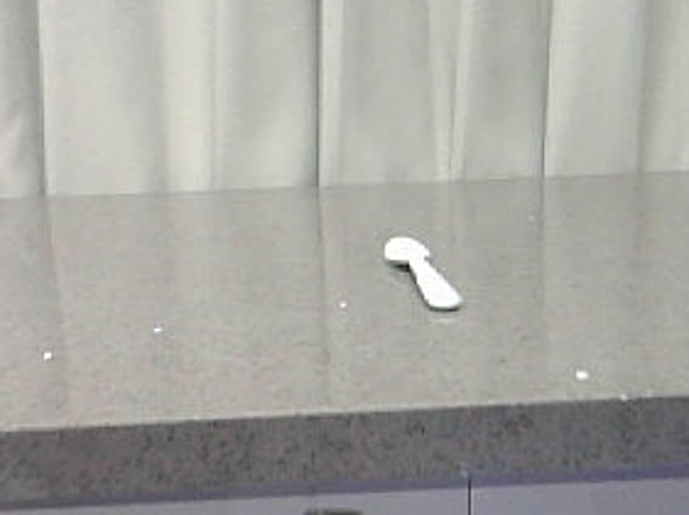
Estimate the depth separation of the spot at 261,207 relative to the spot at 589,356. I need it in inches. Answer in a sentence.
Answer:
The gap is 17.1 inches.
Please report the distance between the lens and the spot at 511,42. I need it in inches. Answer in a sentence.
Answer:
I'd estimate 47.6 inches.
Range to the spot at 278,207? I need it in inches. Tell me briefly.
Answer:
43.6 inches or so.
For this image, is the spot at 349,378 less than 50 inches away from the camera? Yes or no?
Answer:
yes
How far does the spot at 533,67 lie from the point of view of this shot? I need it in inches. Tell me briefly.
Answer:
Approximately 48.2 inches.
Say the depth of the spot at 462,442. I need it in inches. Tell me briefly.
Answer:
23.9 inches, roughly.
